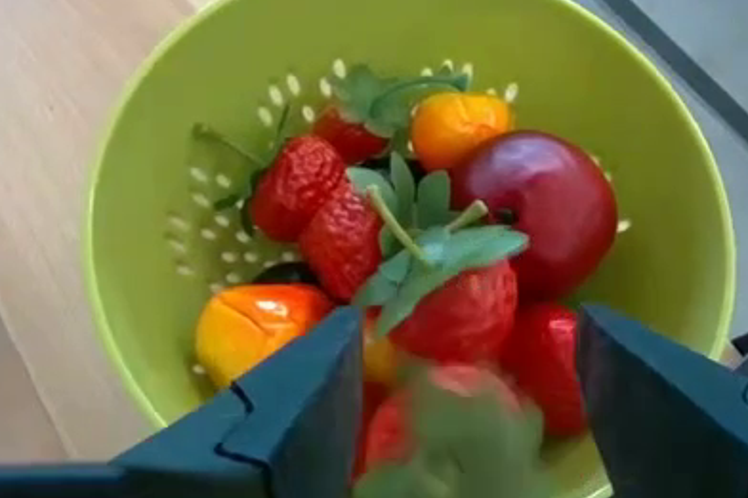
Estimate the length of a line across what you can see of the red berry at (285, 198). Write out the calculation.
Physical size ≈ 3.1 cm
Opposite edges: (262, 229), (328, 143)
Size in pixels = √((328 − 262)² + (229 − 143)²) = 108 px
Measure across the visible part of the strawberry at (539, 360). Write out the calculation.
Physical size ≈ 2.9 cm
Opposite edges: (534, 304), (547, 433)
Size in pixels = √((547 − 534)² + (433 − 304)²) = 130 px
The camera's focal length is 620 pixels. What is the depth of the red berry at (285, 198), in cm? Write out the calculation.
Depth = focal length × physical size / size in pixels = 620 × 3.1 / 108 = 17.8 cm
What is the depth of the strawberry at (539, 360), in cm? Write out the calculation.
Depth = focal length × physical size / size in pixels = 620 × 2.9 / 130 = 13.8 cm
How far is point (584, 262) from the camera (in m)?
0.15
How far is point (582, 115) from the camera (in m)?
0.18
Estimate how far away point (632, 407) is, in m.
0.09
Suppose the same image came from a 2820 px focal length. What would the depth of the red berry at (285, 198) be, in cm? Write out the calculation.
Depth = focal length × physical size / size in pixels = 2820 × 3.1 / 108 = 80.9 cm
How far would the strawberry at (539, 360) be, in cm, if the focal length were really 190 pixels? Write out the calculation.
Depth = focal length × physical size / size in pixels = 190 × 2.9 / 130 = 4.2 cm
